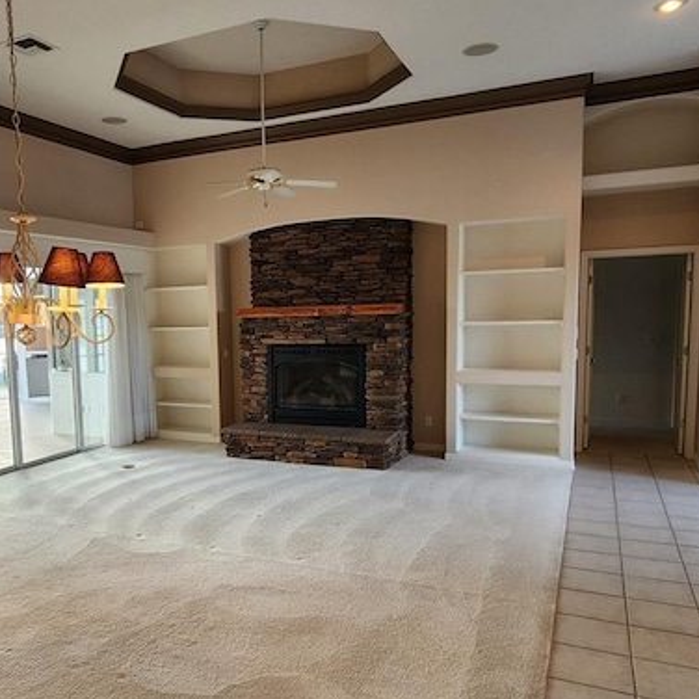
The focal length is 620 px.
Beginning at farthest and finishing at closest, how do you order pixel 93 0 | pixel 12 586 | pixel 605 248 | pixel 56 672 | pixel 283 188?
pixel 605 248 > pixel 283 188 > pixel 93 0 > pixel 12 586 > pixel 56 672

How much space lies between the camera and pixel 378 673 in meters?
2.66

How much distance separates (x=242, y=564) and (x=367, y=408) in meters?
3.13

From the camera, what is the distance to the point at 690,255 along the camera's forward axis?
266 inches

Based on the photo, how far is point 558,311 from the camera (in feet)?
21.6

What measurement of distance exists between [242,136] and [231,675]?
5.88 meters

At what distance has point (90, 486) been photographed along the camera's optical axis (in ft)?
17.7

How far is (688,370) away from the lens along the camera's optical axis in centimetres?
681

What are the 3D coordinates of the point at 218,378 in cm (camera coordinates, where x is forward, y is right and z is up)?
(740, -162, -36)

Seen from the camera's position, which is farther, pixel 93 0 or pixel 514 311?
pixel 514 311

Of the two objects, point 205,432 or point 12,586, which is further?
point 205,432

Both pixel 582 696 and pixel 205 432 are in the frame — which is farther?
pixel 205 432

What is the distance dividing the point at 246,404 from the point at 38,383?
3690 mm

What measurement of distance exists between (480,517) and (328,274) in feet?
10.8

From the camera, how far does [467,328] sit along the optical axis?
678 cm

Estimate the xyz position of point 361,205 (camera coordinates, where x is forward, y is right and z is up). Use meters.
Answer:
(6.65, 0.09, 1.49)

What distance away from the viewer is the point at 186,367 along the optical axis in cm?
767

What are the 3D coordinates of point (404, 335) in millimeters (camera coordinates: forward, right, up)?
(6701, 544, 130)

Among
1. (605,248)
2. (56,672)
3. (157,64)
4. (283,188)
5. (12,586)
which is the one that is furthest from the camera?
(605,248)

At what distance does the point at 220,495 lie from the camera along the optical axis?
204 inches

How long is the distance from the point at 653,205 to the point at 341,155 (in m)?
3.19

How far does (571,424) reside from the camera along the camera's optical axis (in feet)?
20.4

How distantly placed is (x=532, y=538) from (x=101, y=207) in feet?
19.0
